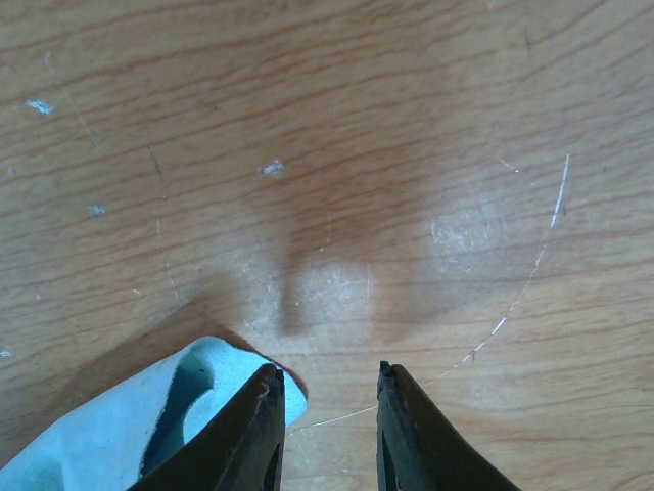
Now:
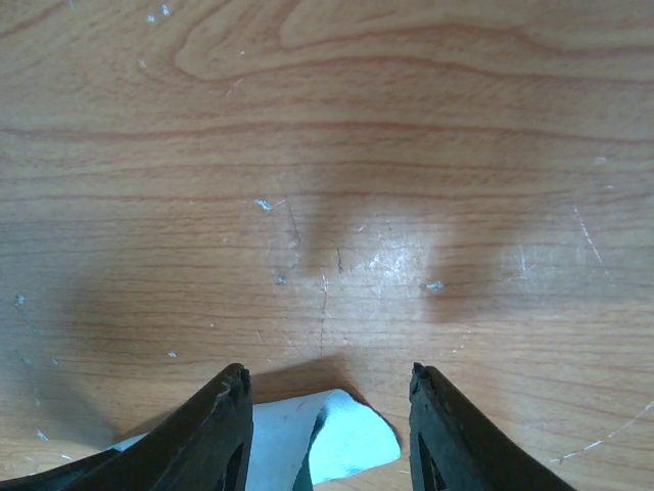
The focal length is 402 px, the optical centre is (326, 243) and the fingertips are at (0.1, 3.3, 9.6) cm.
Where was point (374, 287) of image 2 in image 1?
[206, 189]
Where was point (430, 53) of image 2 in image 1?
out of view
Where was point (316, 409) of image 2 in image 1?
[177, 360]
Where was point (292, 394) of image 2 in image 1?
[158, 358]
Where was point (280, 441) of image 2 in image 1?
[138, 410]
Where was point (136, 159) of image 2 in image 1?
out of view
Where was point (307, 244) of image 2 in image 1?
[110, 151]
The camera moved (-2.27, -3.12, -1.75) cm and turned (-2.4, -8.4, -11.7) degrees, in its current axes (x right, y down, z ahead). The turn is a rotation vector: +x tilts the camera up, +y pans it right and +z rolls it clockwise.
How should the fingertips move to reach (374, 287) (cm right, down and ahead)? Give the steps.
In image 1: (206, 189)
Lens distortion: small
With the camera's turn undone = (206, 189) rotated by (2.4, 8.4, 11.7) degrees = (282, 157)
Shift in y = 157 - 287 = -130 px
Pixels from centre = 157 - 243 = -86 px
Depth = (focal length * move down - pixels from centre * move ahead) / shift = (402 * (-3.12) - (-86) * (-1.75)) / (-130) = (-1254.24 - 150.5) / (-130) = -1404.74 / (-130) = 10.8 cm
Right of the camera = (x - centre x) * depth / focal length = (374 - 326) * 10.8 / 402 = 1.3 cm
Down from the camera = (y - centre y) * depth / focal length = (287 - 243) * 10.8 / 402 = 1.2 cm
From the fingertips = (right, down, depth) - fingertips = (1.3, 1.2, 10.8) - (0.1, 3.3, 9.6) = (1.2, -2.1, 1.2) cm
Would closing now pinch that exact spot? no
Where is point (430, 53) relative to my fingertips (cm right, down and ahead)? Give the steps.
In image 1: out of view, so can't triangulate
Depth by eye ~ 7.7 cm
Right of the camera = (x - centre x) * depth / focal length = (430 - 326) * 7.7 / 402 = 2.0 cm
Down from the camera = (y - centre y) * depth / focal length = (53 - 243) * 7.7 / 402 = -3.6 cm
From the fingertips = (right, down, depth) - fingertips = (2.0, -3.6, 7.7) - (0.1, 3.3, 9.6) = (1.9, -6.9, -1.9) cm
Would closing now pinch that exact spot? no
